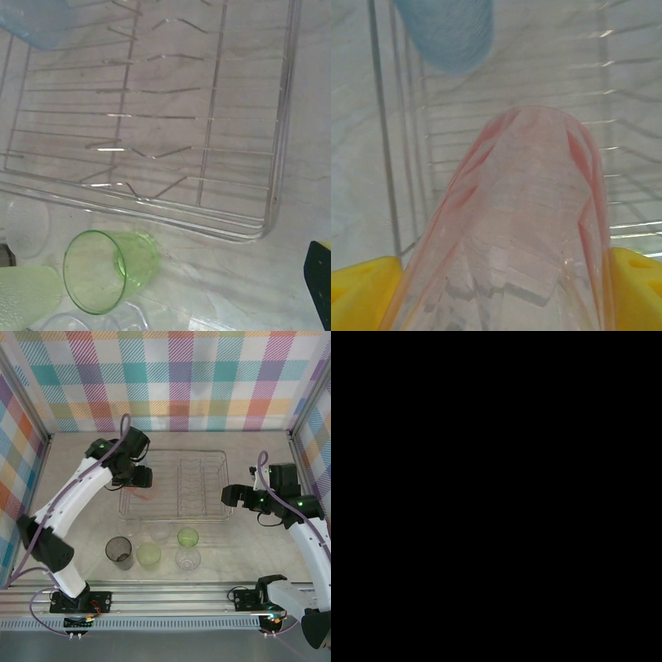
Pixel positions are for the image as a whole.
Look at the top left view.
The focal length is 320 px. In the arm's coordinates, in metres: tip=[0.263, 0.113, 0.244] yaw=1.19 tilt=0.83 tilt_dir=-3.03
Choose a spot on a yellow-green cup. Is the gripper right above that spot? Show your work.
Yellow-green cup: at (26, 294)
Spot straight below the gripper: (265, 231)
Gap right in the picture ≈ -0.255 m
Gap up in the picture ≈ -0.069 m
Picture right, in the arm's axes = (cos(yaw), sin(yaw)) = (cos(1.19), sin(1.19)) = (0.372, 0.928)
Picture up, in the arm's axes = (-sin(yaw), cos(yaw)) = (-0.928, 0.372)
Move = gap right × picture right + gap up × picture up = -0.255 × (0.372, 0.928) + (-0.069) × (-0.928, 0.372) = (-0.031, -0.262) m
New position = tip + move = (0.263, 0.113) + (-0.031, -0.262) = (0.232, -0.149) m
Length of the move = √((-0.031)² + (-0.262)²) = 0.264 m
Lined up (within 0.02 m)? 0.264 ≥ 0.02, so no
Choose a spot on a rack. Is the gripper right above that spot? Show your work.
Rack: at (285, 106)
Spot straight below the gripper: (265, 231)
Gap right in the picture ≈ 0.030 m
Gap up in the picture ≈ 0.116 m
Picture right, in the arm's axes = (cos(yaw), sin(yaw)) = (cos(1.19), sin(1.19)) = (0.372, 0.928)
Picture up, in the arm's axes = (-sin(yaw), cos(yaw)) = (-0.928, 0.372)
Move = gap right × picture right + gap up × picture up = 0.030 × (0.372, 0.928) + 0.116 × (-0.928, 0.372) = (-0.096, 0.071) m
New position = tip + move = (0.263, 0.113) + (-0.096, 0.071) = (0.167, 0.184) m
Length of the move = √((-0.096)² + 0.071²) = 0.119 m
Lined up (within 0.02 m)? 0.119 ≥ 0.02, so no
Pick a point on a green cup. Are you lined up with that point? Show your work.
Green cup: at (109, 267)
Spot straight below the gripper: (265, 231)
Gap right in the picture ≈ -0.174 m
Gap up in the picture ≈ -0.041 m
Picture right, in the arm's axes = (cos(yaw), sin(yaw)) = (cos(1.19), sin(1.19)) = (0.372, 0.928)
Picture up, in the arm's axes = (-sin(yaw), cos(yaw)) = (-0.928, 0.372)
Move = gap right × picture right + gap up × picture up = -0.174 × (0.372, 0.928) + (-0.041) × (-0.928, 0.372) = (-0.027, -0.177) m
New position = tip + move = (0.263, 0.113) + (-0.027, -0.177) = (0.236, -0.064) m
Length of the move = √((-0.027)² + (-0.177)²) = 0.179 m
Lined up (within 0.02 m)? 0.179 ≥ 0.02, so no
